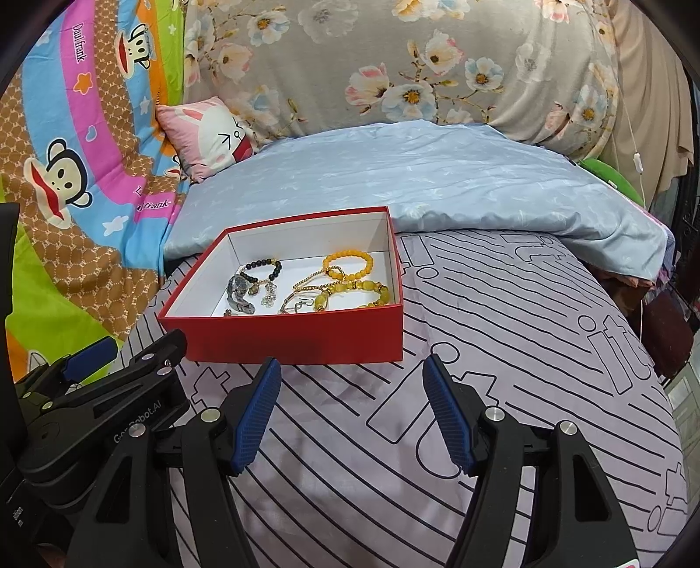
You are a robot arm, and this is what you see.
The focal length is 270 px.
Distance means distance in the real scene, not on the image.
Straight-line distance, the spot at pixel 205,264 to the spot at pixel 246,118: 969 millimeters.
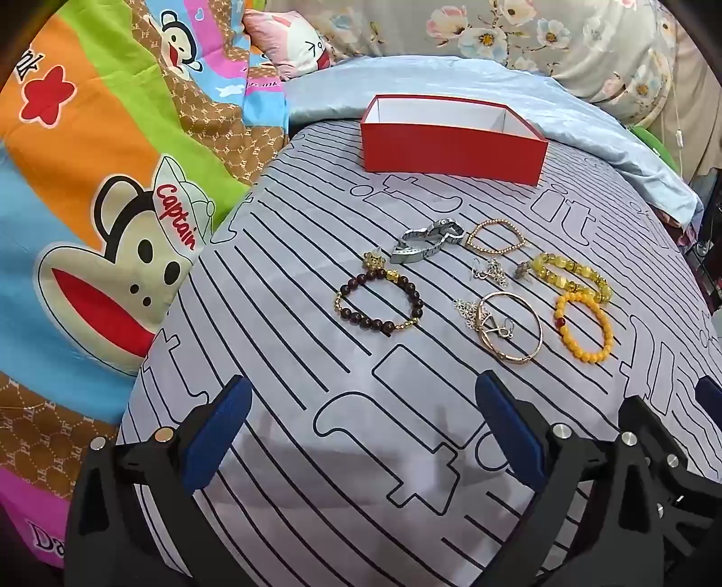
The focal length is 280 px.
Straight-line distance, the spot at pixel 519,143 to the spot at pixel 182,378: 405 millimeters.
